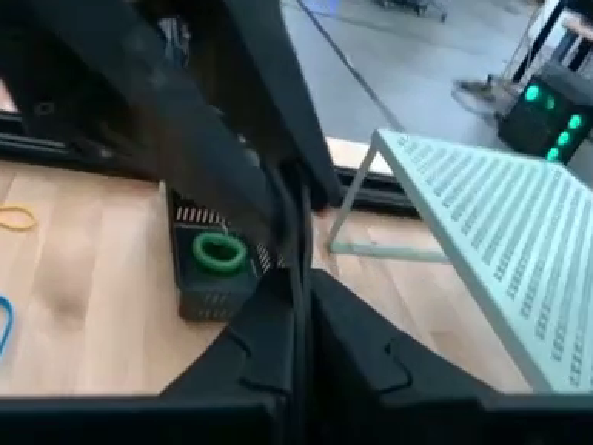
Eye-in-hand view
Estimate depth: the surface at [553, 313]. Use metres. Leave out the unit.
0.338

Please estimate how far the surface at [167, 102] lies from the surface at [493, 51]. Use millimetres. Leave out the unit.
5791

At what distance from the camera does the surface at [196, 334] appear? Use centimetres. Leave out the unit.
42.1

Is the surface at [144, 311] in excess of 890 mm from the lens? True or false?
False

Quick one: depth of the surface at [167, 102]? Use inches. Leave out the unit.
4.1

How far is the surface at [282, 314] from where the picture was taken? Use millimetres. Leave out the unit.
82

